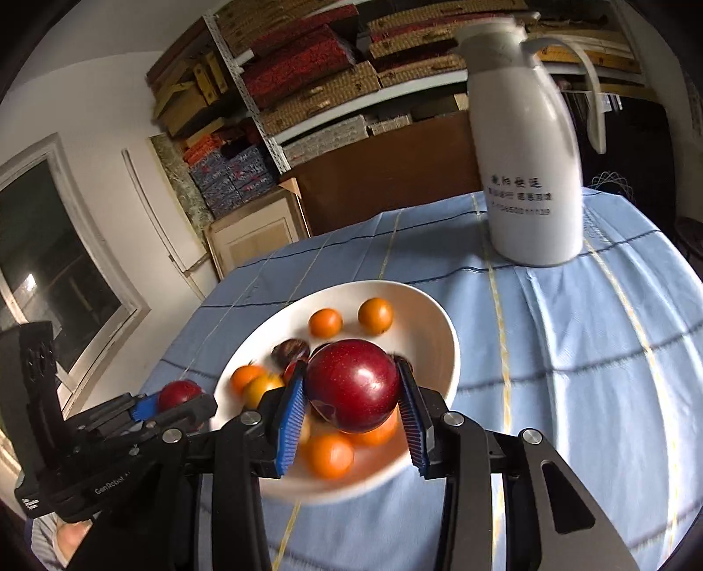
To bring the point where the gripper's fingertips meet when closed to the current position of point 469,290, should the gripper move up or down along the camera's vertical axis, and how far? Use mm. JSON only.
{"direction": "up", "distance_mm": 46}

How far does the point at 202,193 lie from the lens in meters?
1.353

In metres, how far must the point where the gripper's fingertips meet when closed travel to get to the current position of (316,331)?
0.176

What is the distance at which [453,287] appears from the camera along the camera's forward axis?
306 mm

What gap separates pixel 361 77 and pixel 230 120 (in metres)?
0.908

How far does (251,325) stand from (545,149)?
1.566ft

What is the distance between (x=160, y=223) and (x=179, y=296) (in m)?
0.412

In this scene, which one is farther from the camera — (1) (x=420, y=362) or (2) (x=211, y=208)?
(2) (x=211, y=208)

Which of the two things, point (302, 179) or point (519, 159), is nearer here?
point (519, 159)

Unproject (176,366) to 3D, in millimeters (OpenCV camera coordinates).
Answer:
(-330, 125, 417)

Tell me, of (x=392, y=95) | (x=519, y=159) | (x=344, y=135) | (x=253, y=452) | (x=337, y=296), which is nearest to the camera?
(x=253, y=452)

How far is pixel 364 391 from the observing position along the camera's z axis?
0.100 metres

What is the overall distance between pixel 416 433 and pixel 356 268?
14.75 inches

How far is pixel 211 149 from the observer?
1185mm

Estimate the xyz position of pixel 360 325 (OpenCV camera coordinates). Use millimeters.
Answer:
(8, 29, 309)

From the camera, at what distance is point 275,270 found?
567 mm

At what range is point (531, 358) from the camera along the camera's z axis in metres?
0.195

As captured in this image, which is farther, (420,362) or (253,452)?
(420,362)

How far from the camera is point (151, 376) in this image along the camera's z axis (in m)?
0.425

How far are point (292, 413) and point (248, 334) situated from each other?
1.169 ft

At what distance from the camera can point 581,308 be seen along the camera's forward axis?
20.2cm

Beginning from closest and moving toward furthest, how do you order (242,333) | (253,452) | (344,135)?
(253,452)
(242,333)
(344,135)

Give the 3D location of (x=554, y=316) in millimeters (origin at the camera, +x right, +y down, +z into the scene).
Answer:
(199, 17, 213)

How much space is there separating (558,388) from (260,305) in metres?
0.454

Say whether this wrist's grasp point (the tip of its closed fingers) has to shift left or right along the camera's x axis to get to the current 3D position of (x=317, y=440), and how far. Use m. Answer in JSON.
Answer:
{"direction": "left", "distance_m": 0.026}

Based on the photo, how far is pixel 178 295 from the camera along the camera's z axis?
48.89 inches

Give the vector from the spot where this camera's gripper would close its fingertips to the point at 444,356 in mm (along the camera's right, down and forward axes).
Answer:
(73, 10, 80)
